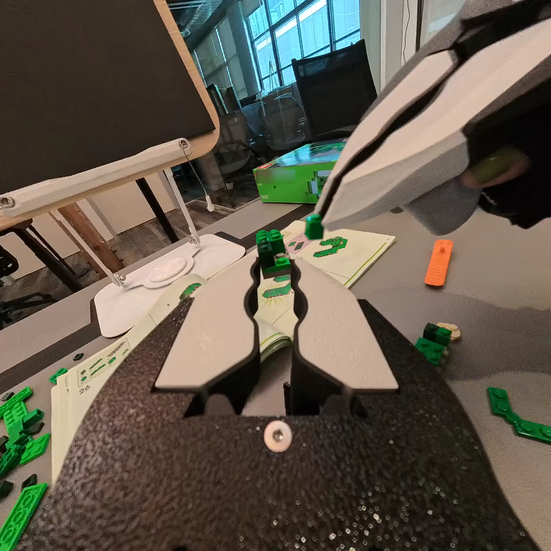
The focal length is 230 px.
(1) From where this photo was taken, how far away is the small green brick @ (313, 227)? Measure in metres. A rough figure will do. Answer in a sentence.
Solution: The z-distance from the camera to the small green brick @ (313, 227) is 0.11 metres.
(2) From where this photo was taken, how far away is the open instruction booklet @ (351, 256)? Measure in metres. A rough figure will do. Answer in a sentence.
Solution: The z-distance from the camera to the open instruction booklet @ (351, 256) is 0.29 metres.
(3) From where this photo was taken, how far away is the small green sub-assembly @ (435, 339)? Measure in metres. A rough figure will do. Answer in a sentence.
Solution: The z-distance from the camera to the small green sub-assembly @ (435, 339) is 0.17 metres.
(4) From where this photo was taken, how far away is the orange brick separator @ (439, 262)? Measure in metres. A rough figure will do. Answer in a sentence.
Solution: The z-distance from the camera to the orange brick separator @ (439, 262) is 0.24 metres.
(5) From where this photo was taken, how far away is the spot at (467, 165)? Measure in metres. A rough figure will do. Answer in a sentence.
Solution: The z-distance from the camera to the spot at (467, 165) is 0.08 metres.
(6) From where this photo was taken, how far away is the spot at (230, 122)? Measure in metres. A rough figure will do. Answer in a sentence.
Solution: The z-distance from the camera to the spot at (230, 122) is 3.17 metres.
